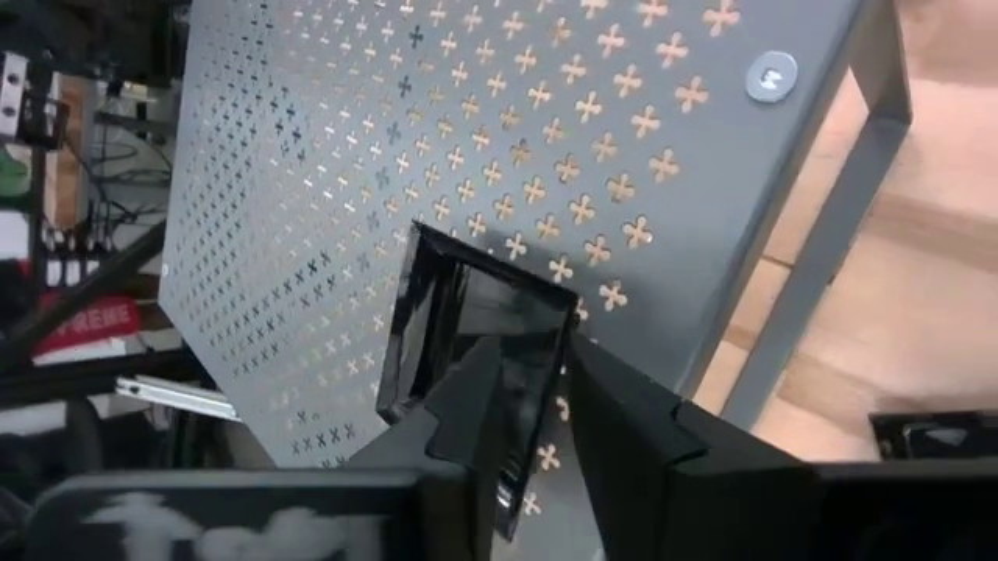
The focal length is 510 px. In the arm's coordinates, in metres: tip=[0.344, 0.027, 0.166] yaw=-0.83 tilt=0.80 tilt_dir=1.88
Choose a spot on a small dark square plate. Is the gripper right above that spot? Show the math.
Small dark square plate: at (496, 318)
Where the gripper would land: (774, 305)
Gap right in the image: about -0.022 m
Gap up in the image: about 0.007 m, after correcting for the viewing angle (in raw pixels, the point is below the landing spot)
Image right, in the arm's axes = (cos(yaw), sin(yaw)) = (cos(-0.83), sin(-0.83)) = (0.675, -0.738)
Image up, in the arm's axes = (-sin(yaw), cos(yaw)) = (0.738, 0.675)
Move = gap right * image right + gap up * image up = -0.022 * (0.675, -0.738) + 0.007 * (0.738, 0.675) = (-0.010, 0.021) m
New position = tip + move = (0.344, 0.027) + (-0.010, 0.021) = (0.334, 0.048) m
Distance to move = sqrt((-0.010)^2 + 0.021^2) = 0.023 m
Lined up (within 0.02 m)? 0.023 >= 0.02, so no
